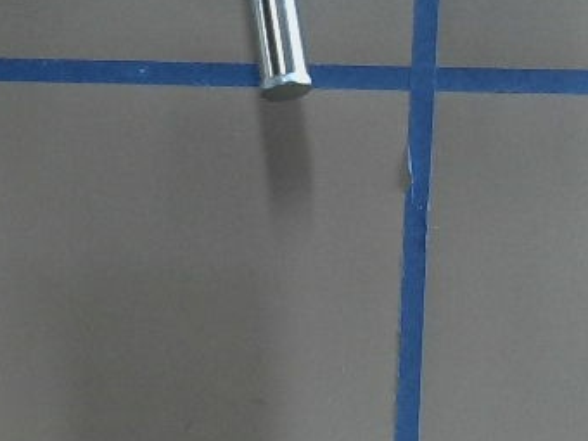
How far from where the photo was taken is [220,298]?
0.34 m

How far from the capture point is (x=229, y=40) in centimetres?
34.3

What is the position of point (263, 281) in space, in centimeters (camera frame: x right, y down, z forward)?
(-1.3, 2.6, 33.9)

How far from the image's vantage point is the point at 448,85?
1.106ft

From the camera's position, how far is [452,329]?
1.094ft

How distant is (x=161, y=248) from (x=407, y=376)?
0.12 m

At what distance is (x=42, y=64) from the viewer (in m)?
0.35

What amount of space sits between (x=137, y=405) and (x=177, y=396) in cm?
1.8

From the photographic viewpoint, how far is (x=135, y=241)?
0.34 meters

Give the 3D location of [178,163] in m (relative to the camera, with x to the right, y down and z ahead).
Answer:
(-0.049, -0.024, 0.343)

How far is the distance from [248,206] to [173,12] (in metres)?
0.09

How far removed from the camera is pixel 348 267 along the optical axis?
13.28 inches

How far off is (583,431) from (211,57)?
22.1 centimetres

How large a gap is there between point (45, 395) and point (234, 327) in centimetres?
8.8

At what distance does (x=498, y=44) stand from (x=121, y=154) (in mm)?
165

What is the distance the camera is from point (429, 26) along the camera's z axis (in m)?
0.34

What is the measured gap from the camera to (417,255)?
33.6 cm

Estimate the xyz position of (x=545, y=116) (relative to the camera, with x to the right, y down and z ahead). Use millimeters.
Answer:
(104, -43, 334)
